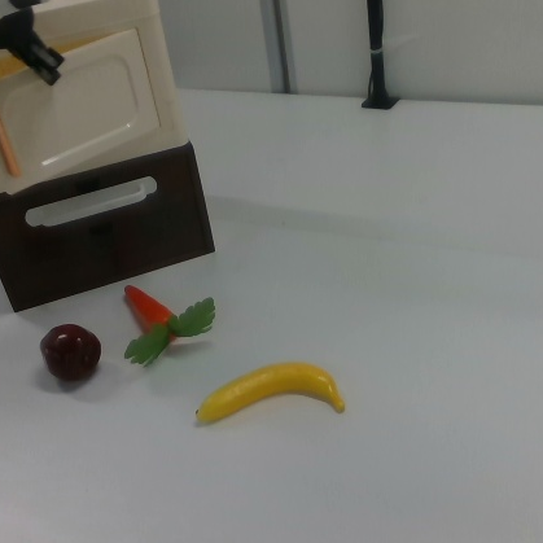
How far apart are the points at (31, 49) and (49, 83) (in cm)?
11.0
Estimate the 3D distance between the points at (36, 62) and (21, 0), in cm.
14.4
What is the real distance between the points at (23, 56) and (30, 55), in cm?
2.2
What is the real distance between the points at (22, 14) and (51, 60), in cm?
6.7
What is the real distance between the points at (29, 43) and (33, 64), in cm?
5.7
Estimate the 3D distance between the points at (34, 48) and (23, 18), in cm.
4.5
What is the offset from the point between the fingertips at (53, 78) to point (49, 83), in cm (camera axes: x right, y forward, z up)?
-0.2, -1.1, -1.0
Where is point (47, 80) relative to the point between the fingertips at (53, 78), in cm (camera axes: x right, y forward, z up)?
-0.3, -1.8, -0.8
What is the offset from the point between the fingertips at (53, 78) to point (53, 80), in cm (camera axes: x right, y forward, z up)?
0.5, -1.8, -0.8
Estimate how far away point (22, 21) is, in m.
0.922
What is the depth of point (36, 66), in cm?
101.2
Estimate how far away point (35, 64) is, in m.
1.007
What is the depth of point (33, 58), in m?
0.980
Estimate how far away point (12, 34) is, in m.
0.920
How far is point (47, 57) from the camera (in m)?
0.967
